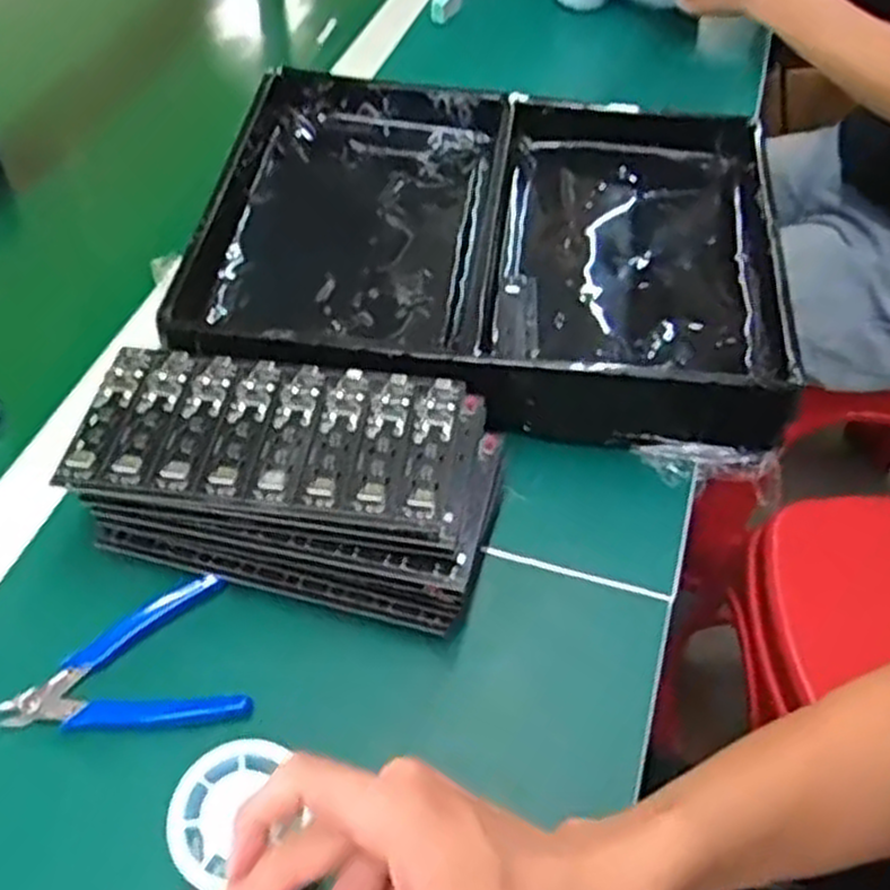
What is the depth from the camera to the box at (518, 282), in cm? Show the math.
Edges: (159, 307), (800, 375)
Physical size across the line of sight ~ 43.7 cm
Apparent size = sqrt((800 - 159)**2 + (375 - 307)**2) = 645 px
Focal length ~ 890 px
Distance = focal length * physical size / apparent size = 890 * 43.7 / 645 = 60.3 cm
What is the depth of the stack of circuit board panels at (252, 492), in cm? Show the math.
Edges: (83, 417), (493, 521)
Physical size across the line of sight ~ 23.0 cm
Apparent size = sqrt((493 - 83)**2 + (521 - 417)**2) = 423 px
Distance = focal length * physical size / apparent size = 890 * 23.0 / 423 = 48.4 cm
